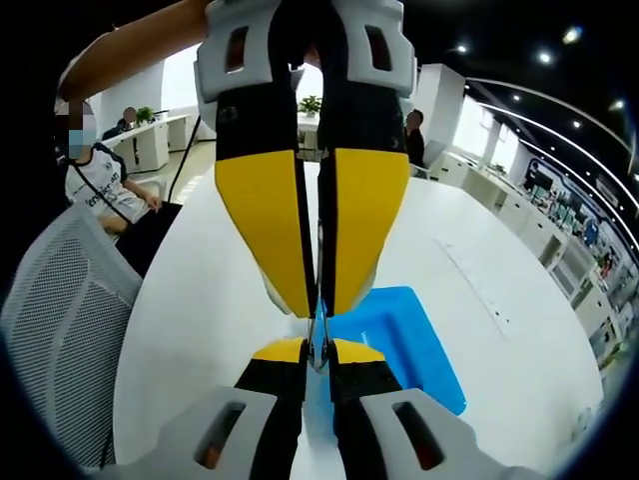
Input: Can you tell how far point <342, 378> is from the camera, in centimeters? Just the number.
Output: 6.9
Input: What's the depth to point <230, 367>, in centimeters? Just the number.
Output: 17.7
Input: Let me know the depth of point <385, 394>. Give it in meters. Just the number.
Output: 0.056
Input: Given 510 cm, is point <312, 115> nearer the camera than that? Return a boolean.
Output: true
